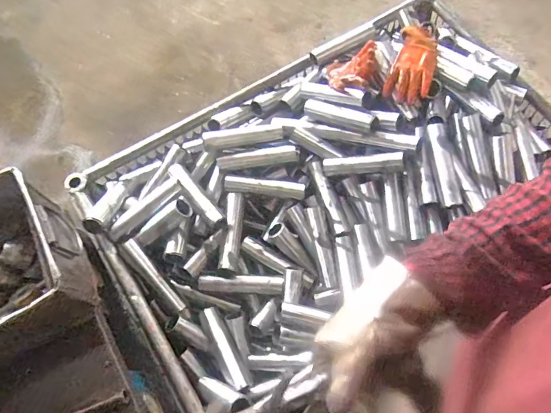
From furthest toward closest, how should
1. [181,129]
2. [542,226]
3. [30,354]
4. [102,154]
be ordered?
1. [102,154]
2. [181,129]
3. [30,354]
4. [542,226]

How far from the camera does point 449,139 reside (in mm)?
943

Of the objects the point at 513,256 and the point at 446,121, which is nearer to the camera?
the point at 513,256

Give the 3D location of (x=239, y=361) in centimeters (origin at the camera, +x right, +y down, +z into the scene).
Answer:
(-7.5, 34.4, 95.2)

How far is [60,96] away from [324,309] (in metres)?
1.79

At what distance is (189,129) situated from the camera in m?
1.17

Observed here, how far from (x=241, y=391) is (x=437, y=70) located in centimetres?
87.8

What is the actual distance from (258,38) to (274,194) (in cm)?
140.7

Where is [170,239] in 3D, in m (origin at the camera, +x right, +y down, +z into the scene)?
(-0.242, 0.077, 1.021)

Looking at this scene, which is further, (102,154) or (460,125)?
(102,154)

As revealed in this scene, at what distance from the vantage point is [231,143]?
1.08 metres

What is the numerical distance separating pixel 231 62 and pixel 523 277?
1.96m

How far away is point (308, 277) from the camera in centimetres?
105.8

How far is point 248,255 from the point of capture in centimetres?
104.0

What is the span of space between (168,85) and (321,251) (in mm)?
1550

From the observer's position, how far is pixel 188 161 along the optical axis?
112.6 centimetres

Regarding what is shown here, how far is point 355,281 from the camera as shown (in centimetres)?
94.6

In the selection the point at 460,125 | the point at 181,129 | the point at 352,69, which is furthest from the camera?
the point at 181,129

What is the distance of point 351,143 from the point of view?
1.04 metres

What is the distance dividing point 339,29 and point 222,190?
5.555 ft

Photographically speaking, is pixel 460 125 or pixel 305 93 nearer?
pixel 460 125

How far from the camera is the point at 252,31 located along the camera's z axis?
2.20 meters

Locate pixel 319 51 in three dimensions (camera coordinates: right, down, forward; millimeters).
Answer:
(129, -443, 1173)
